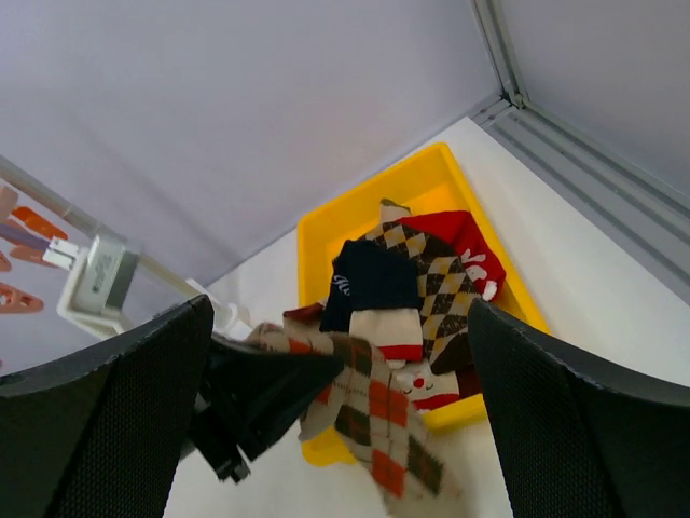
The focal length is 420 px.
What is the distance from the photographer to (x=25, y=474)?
0.065m

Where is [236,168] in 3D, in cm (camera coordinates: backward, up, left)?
(-69.9, 14.9, 18.2)

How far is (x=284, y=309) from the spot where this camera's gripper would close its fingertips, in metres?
0.497

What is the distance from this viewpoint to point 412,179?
1.985ft

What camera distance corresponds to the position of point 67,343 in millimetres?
850

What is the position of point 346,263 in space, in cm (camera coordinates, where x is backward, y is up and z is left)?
(-45.4, -0.5, 0.0)

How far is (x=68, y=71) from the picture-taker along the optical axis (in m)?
0.564

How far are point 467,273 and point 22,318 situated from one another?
82.7 cm

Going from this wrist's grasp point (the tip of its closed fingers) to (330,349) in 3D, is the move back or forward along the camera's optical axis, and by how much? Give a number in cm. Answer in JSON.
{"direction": "forward", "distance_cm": 15.0}

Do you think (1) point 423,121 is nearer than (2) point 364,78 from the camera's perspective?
No

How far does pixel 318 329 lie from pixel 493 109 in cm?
49.5

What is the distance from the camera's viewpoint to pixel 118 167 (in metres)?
0.653

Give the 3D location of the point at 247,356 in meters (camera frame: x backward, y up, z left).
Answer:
(-0.257, -0.060, 0.060)

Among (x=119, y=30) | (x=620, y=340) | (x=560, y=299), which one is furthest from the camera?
(x=119, y=30)

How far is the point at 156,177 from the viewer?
676mm

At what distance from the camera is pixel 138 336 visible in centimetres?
10.6

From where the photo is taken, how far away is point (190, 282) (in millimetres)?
790

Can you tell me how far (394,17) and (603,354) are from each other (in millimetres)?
526

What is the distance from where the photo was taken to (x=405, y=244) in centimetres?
49.1

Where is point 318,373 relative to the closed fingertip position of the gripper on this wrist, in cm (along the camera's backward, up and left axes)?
(-13.8, -6.0, 1.6)

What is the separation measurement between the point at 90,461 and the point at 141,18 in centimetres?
62.7

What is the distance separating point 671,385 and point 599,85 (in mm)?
526

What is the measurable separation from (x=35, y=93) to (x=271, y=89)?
12.58 inches

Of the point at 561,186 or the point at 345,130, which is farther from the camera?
the point at 345,130

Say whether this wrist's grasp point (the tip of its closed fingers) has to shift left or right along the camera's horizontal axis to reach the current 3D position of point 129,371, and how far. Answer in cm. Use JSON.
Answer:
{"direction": "left", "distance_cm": 4.6}

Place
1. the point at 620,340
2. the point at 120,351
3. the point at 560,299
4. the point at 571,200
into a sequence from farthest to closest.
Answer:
the point at 571,200 > the point at 560,299 > the point at 620,340 > the point at 120,351

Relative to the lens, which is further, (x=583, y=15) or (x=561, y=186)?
(x=561, y=186)
